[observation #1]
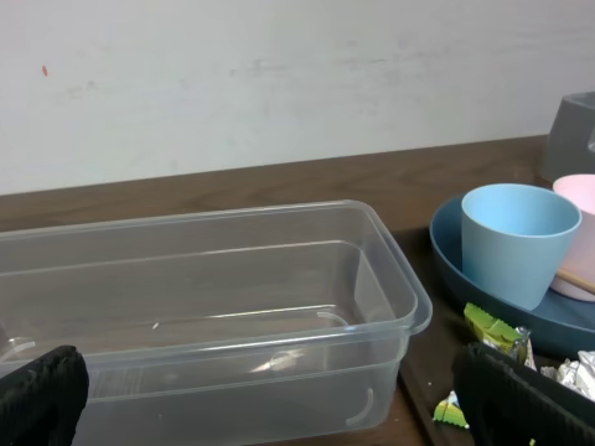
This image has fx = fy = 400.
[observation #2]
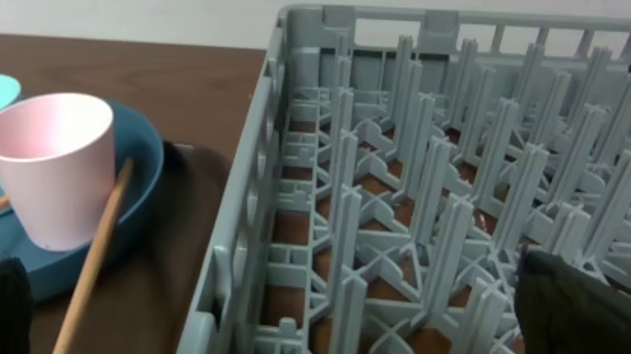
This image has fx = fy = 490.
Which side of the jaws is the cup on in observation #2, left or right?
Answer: Left
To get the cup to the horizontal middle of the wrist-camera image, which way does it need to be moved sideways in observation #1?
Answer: Left
